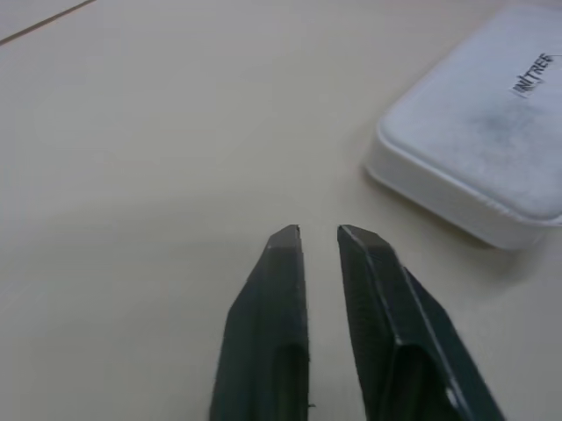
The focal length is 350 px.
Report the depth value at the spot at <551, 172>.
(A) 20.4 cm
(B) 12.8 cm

B

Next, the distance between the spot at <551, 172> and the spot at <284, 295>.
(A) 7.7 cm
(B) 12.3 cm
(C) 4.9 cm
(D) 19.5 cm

B

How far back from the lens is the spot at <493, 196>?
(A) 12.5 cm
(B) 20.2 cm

A

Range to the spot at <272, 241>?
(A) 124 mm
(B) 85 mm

B

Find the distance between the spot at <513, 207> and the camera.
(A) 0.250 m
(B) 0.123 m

B

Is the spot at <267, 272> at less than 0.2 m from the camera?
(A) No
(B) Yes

B

